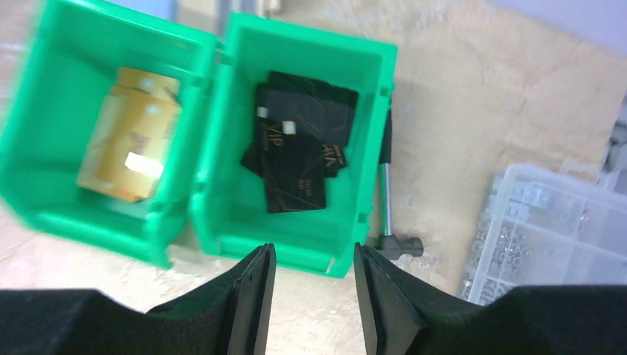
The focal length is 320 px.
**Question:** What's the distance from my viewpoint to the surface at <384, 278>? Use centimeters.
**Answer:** That's 9.5 centimeters.

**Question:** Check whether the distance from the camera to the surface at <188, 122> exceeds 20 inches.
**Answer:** no

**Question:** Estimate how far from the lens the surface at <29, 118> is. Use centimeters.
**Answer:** 21.9 centimeters, roughly.

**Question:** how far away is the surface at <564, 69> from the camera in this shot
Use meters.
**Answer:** Estimated at 0.318 meters.

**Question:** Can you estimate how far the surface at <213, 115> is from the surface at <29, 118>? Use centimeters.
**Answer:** Somewhere around 12.9 centimeters.

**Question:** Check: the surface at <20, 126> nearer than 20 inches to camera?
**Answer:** yes

